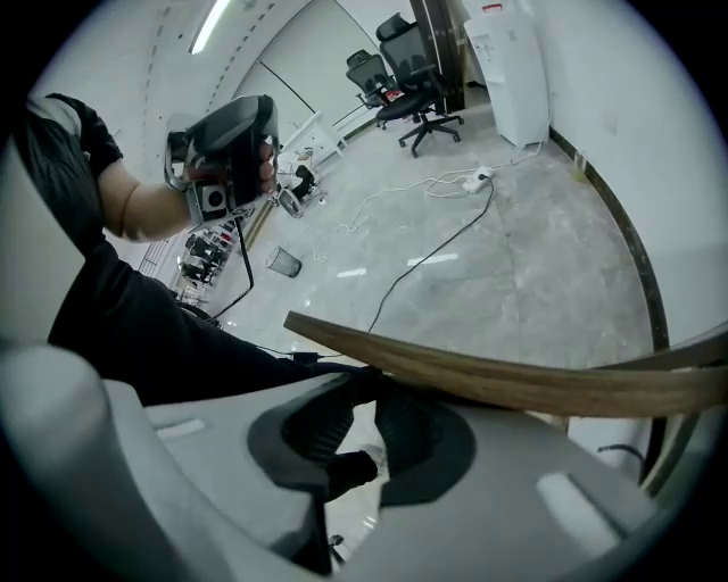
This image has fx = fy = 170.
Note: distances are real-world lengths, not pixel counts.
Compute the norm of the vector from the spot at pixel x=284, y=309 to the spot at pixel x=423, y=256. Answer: About 125 cm.
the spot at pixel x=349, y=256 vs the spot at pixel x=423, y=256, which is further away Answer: The spot at pixel x=349, y=256.
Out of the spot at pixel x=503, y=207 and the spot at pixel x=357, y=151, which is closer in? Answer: That would be the spot at pixel x=503, y=207.
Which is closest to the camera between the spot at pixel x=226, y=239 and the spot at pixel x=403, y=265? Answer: Pretty sure it's the spot at pixel x=403, y=265.
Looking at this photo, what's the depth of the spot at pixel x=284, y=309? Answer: I'd estimate 147 cm.
